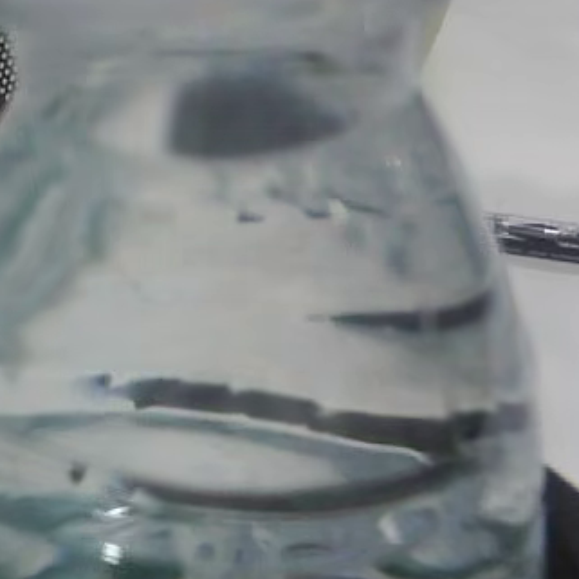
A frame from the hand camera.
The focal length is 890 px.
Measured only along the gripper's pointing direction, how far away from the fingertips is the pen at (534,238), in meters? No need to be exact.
Around 0.18 m
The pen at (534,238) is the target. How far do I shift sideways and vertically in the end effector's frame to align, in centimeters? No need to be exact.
Right by 11 cm; down by 3 cm
